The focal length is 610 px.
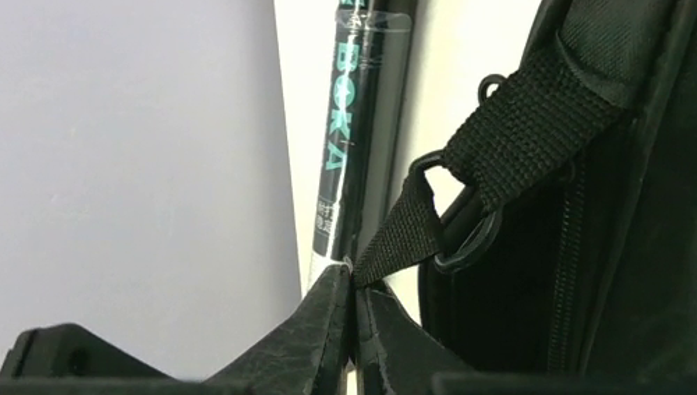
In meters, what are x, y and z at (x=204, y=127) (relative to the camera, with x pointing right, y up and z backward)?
(-0.186, 0.090, -0.788)

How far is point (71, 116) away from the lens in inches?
28.54

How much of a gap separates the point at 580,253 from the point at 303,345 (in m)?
0.08

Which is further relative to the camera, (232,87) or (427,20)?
(232,87)

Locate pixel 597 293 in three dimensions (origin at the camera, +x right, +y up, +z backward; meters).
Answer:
(0.059, -0.023, -0.142)

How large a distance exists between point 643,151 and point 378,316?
0.07 metres

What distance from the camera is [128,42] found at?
29.89 inches

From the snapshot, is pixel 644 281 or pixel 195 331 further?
pixel 195 331

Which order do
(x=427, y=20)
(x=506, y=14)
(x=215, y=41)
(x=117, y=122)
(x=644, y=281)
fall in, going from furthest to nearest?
(x=215, y=41) → (x=117, y=122) → (x=427, y=20) → (x=506, y=14) → (x=644, y=281)

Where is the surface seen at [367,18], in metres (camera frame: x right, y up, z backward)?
(0.016, 0.148, -0.503)

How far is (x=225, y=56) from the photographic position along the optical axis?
80.7 centimetres

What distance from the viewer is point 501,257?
0.14m

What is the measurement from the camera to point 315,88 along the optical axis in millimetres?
720

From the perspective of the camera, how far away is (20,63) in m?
0.71

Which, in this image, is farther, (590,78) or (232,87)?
(232,87)

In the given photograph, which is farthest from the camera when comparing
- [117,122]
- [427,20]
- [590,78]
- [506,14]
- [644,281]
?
[117,122]

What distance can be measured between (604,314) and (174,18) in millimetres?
747

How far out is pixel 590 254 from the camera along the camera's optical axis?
0.14 m

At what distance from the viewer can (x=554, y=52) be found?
0.12 meters

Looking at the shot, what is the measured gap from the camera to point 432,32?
50.5 centimetres

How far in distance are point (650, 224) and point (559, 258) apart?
0.90 inches

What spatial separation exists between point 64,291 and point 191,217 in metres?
0.17

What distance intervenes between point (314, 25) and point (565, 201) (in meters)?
0.62
